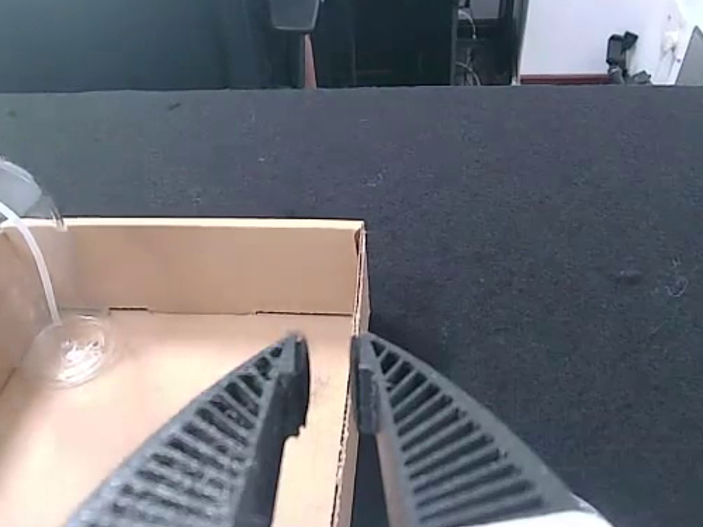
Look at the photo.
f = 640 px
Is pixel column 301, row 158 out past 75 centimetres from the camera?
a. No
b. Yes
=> a
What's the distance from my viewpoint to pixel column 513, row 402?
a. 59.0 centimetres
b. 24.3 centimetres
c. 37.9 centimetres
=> b
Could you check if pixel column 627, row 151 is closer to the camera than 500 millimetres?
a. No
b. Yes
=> b
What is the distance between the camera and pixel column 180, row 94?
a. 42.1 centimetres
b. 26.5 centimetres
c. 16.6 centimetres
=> a
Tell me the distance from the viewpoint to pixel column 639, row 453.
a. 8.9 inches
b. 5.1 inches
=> a
